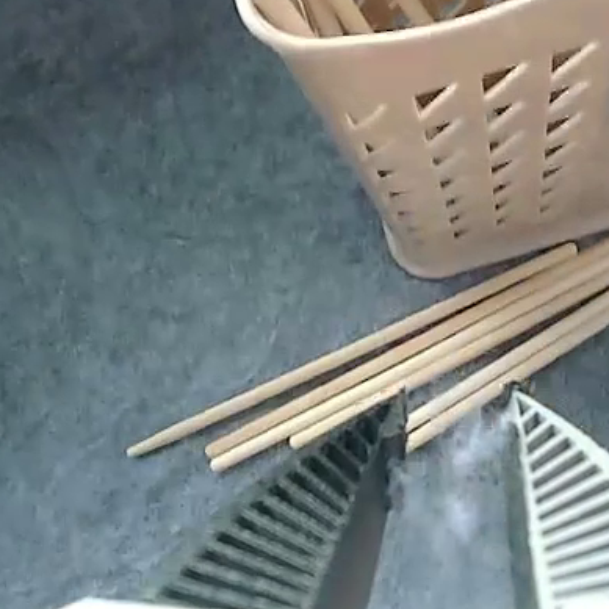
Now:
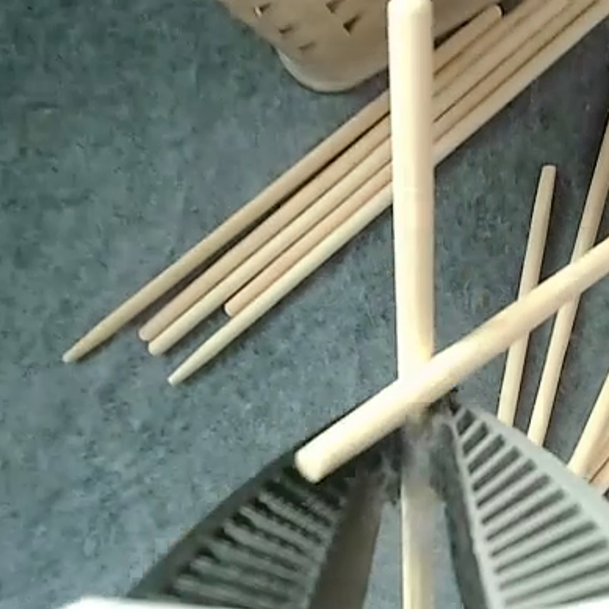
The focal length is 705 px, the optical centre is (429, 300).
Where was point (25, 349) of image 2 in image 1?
[94, 437]
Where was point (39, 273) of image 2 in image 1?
[128, 371]
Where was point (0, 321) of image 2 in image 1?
[79, 407]
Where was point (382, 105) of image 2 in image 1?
[470, 296]
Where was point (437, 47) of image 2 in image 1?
[524, 262]
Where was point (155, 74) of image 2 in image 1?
[280, 232]
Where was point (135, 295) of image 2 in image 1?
[210, 408]
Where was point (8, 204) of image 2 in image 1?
[122, 307]
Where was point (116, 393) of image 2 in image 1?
[164, 495]
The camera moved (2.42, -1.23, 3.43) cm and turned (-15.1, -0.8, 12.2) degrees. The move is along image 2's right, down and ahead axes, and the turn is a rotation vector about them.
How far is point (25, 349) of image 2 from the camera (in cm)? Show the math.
Same point in image 1: (94, 437)
Lens distortion: small
Without the rotation = (94, 437) rotated by (15.1, 0.8, -12.2) degrees = (131, 315)
Parallax in x = 131 - 25 = 106 px
Pixels from centre = 131 - 429 = -298 px
Depth = (focal length × move right - pixels from centre × move ahead) / parallax = (705 × 2.42 - (-298) × 3.43) / 106 = (1706.1 - (-1022.14)) / 106 = 2728.24 / 106 = 25.7 cm
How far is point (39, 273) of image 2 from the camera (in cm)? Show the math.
Same point in image 1: (128, 371)
Lens distortion: small
Without the rotation = (128, 371) rotated by (15.1, 0.8, -12.2) degrees = (142, 246)
Parallax in x = 142 - 39 = 103 px
Pixels from centre = 142 - 429 = -287 px
Depth = (focal length × move right - pixels from centre × move ahead) / parallax = (705 × 2.42 - (-287) × 3.43) / 103 = (1706.1 - (-984.41)) / 103 = 2690.51 / 103 = 26.1 cm
